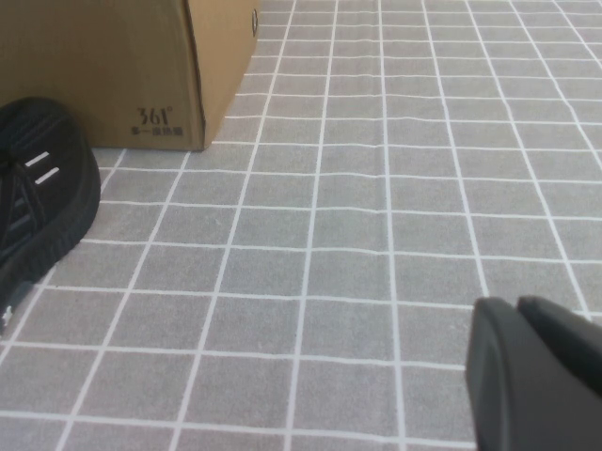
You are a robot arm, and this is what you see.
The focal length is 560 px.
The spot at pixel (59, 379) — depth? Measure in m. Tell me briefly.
0.267 m.
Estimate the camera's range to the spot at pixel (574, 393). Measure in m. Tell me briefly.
About 0.079 m.
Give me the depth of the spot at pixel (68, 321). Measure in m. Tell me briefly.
Roughly 0.293 m.
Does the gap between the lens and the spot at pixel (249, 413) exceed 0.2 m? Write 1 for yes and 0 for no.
1
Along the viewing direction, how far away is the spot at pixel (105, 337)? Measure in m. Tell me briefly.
Somewhere near 0.285 m.
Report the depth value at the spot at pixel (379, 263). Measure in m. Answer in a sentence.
I'd say 0.321 m.
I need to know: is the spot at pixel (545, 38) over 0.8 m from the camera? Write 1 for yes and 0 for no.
0
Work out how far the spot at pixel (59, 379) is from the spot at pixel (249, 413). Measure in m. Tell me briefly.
~0.092 m
